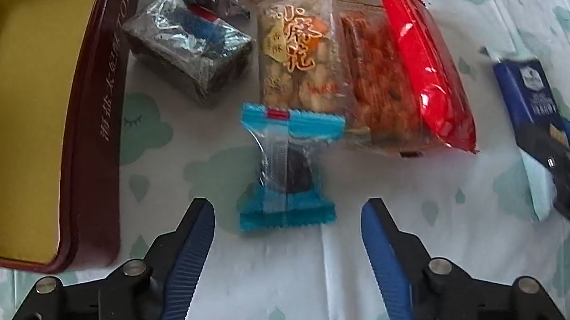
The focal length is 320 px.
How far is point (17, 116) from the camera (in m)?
0.14
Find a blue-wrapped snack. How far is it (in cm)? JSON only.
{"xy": [284, 198], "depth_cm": 13.1}
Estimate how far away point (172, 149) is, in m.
0.15
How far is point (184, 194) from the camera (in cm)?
14.4
